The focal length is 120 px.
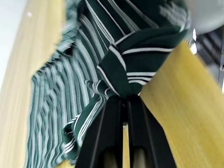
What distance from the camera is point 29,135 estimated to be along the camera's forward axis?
278 mm

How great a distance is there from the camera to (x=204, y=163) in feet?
0.272

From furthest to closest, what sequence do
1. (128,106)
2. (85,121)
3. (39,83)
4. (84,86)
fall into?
1. (39,83)
2. (84,86)
3. (85,121)
4. (128,106)

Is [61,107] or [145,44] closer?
[145,44]

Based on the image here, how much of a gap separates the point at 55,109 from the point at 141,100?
0.219 m

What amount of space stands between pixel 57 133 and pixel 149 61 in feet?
0.670

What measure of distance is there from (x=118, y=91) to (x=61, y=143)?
0.171m

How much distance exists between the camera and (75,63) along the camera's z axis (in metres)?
0.237

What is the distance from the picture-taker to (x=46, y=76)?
30.2 centimetres

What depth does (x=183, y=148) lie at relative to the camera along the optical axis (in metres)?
0.094

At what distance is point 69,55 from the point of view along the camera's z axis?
10.22 inches

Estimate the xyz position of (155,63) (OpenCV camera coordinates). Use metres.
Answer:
(0.036, -0.017, 0.095)

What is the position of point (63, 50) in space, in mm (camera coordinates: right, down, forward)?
(-109, -75, 273)

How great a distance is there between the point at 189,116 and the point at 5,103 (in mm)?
636

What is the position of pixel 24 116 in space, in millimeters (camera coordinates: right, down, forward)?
(-247, 93, 332)

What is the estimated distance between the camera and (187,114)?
101 millimetres

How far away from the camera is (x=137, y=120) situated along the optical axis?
0.062 meters

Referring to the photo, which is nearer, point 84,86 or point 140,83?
point 140,83

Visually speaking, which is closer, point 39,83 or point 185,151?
point 185,151

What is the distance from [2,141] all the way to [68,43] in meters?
0.402

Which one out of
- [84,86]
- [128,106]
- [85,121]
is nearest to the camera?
[128,106]

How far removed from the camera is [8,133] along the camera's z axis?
37.1cm
